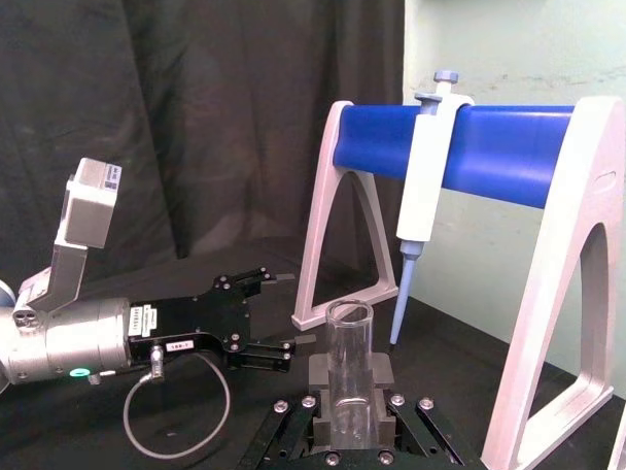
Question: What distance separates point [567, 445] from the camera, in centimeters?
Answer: 33.6 centimeters

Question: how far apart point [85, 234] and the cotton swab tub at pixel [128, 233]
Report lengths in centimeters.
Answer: I don't see a cotton swab tub.

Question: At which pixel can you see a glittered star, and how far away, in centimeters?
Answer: No glittered star in view, so I can't say.

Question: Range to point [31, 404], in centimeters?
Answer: 41.4 centimeters

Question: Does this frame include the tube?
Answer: Yes

